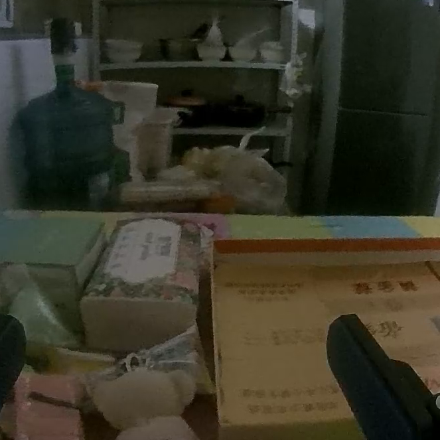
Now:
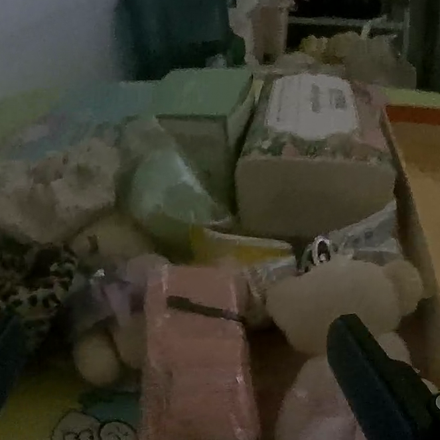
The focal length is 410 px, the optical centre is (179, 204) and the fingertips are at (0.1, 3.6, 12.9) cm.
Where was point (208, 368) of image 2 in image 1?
[55, 437]
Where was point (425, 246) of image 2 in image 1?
[213, 357]
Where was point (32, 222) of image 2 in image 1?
out of view
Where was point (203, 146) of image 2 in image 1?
[58, 286]
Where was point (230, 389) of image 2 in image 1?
out of view
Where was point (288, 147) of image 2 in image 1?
[116, 290]
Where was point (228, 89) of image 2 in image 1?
[79, 240]
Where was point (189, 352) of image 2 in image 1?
[43, 427]
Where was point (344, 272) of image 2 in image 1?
[141, 378]
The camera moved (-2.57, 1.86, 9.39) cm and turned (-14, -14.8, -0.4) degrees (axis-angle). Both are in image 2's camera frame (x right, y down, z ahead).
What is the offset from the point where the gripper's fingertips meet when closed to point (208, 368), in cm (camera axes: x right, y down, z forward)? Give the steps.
In image 1: (55, 437)
Lens distortion: too large to triangulate
Depth ~ 13.8 cm
Right of the camera ~ 1.1 cm
Down from the camera ~ 5.9 cm
From the fingertips = (right, down, depth) - fingertips = (1.1, 5.9, 13.8) - (0.1, 3.6, 12.9) = (1.0, 2.3, 0.9) cm
Would closing now pinch that exact spot? no
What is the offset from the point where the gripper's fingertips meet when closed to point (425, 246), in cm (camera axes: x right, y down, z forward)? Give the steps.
In image 1: (213, 357)
Lens distortion: too large to triangulate
Depth ~ 16.6 cm
Right of the camera ~ 11.5 cm
Down from the camera ~ 2.0 cm
From the fingertips = (right, down, depth) - fingertips = (11.5, 2.0, 16.6) - (0.1, 3.6, 12.9) = (11.4, -1.6, 3.7) cm
Would closing now pinch that exact spot? no
